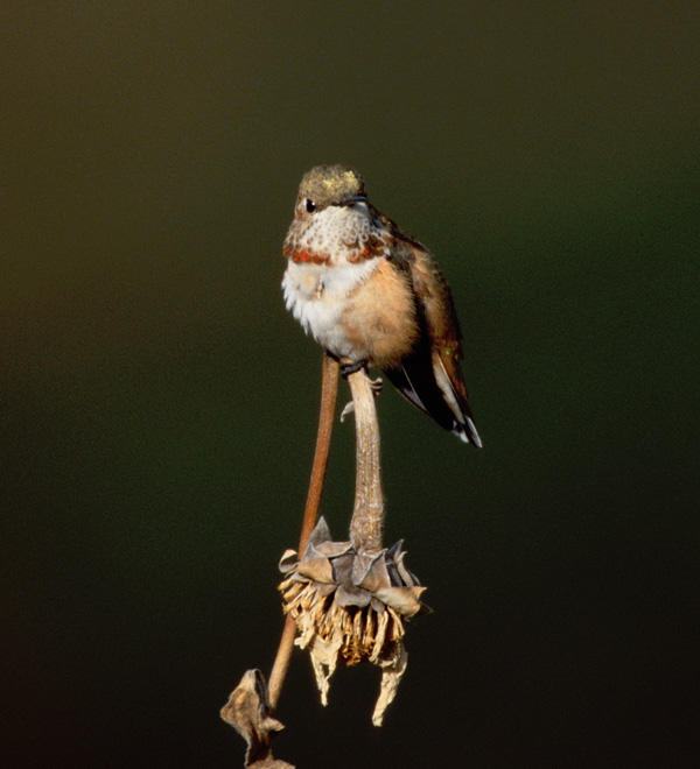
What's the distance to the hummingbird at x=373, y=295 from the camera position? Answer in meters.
0.326 meters.
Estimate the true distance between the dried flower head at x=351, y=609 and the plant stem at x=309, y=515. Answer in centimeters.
2.4 centimeters.
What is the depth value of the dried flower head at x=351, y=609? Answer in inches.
11.8 inches.
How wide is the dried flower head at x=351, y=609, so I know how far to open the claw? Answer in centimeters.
2.9 centimeters.
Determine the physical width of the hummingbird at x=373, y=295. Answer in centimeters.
3.2 centimeters.
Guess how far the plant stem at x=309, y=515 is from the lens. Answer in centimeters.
29.0 centimeters.
